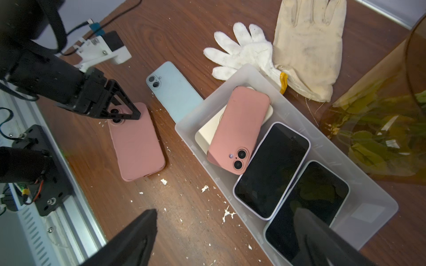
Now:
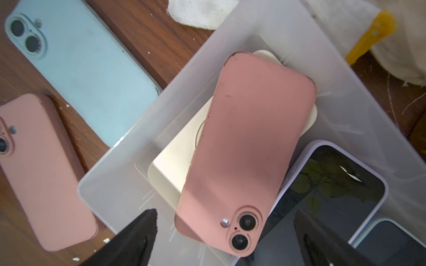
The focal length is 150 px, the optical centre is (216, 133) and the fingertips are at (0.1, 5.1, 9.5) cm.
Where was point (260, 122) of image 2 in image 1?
[246, 111]
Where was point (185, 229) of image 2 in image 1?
[212, 160]
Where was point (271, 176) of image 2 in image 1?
[252, 133]
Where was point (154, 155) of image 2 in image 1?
[198, 129]
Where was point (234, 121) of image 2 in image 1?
[235, 110]
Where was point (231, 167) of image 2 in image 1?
[233, 129]
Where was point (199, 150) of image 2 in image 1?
[221, 122]
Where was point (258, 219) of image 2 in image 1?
[247, 152]
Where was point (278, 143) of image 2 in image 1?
[255, 119]
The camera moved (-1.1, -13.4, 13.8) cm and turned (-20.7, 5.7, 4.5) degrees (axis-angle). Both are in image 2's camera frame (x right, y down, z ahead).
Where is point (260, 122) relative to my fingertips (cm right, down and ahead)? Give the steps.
Same point in image 1: (246, 111)
Lens distortion: small
Corrected for the turn = (246, 111) rotated by (20.7, -5.7, -4.5) degrees = (229, 48)
Parallax in y = 48 - 122 = -74 px
Pixels from centre = 48 - 133 = -85 px
Depth = (focal length · move down - pixels from centre · move ahead) / parallax = (150 · (-13.4) - (-85) · 13.8) / (-74) = (-2010 - (-1173)) / (-74) = -837 / (-74) = 11.3 cm
Right of the camera = (x - centre x) · depth / focal length = (260 - 216) · 11.3 / 150 = 3.3 cm
Down from the camera = (y - centre y) · depth / focal length = (122 - 133) · 11.3 / 150 = -0.8 cm
From the fingertips = (right, down, depth) - fingertips = (3.3, -0.8, 11.3) - (0.1, 5.1, 9.5) = (3.2, -5.9, 1.8) cm
Between the fingers? no
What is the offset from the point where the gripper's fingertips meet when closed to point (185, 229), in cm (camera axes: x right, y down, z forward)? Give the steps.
Same point in image 1: (212, 160)
Lens distortion: small
Corrected for the turn = (212, 160) rotated by (20.7, -5.7, -4.5) degrees = (197, 106)
Parallax in y = 106 - 229 = -123 px
Pixels from centre = 106 - 133 = -27 px
Depth = (focal length · move down - pixels from centre · move ahead) / parallax = (150 · (-13.4) - (-27) · 13.8) / (-123) = (-2010 - (-372.6)) / (-123) = -1637.4 / (-123) = 13.3 cm
Right of the camera ≈ -2.8 cm
Down from the camera ≈ 8.0 cm
From the fingertips = (right, down, depth) - fingertips = (-2.8, 8.0, 13.3) - (0.1, 5.1, 9.5) = (-2.9, 2.9, 3.8) cm
Between the fingers? no
